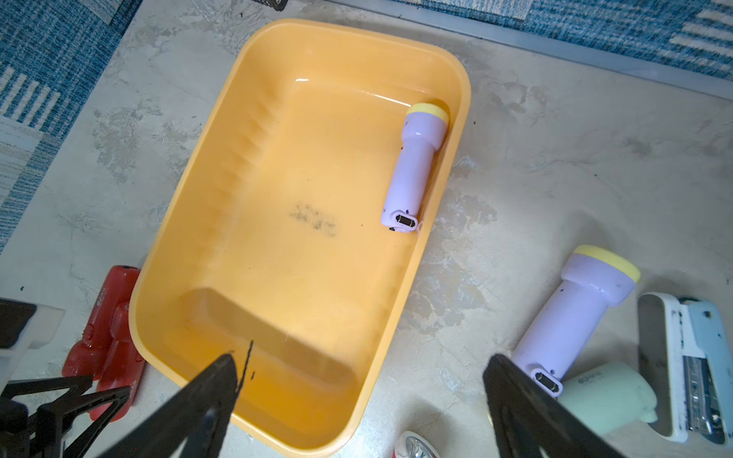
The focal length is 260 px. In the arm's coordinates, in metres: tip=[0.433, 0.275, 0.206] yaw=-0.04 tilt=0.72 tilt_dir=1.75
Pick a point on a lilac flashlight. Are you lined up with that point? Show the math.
Lilac flashlight: at (417, 159)
Going straight down, the gripper lands at: (391, 329)
Error right in the image ≈ 0.027 m
Error up in the image ≈ 0.153 m
Image right, in the arm's axes = (cos(yaw), sin(yaw)) = (cos(-0.04), sin(-0.04)) = (0.999, -0.040)
Image up, in the arm's axes = (-sin(yaw), cos(yaw)) = (0.040, 0.999)
Move = error right × image right + error up × image up = 0.027 × (0.999, -0.040) + 0.153 × (0.040, 0.999) = (0.033, 0.152) m
Target = tip + move = (0.433, 0.275) + (0.033, 0.152) = (0.466, 0.427) m
Distance to move = √(0.033² + 0.152²) = 0.156 m
Lined up (within 0.02 m)? 0.156 ≥ 0.02, so no
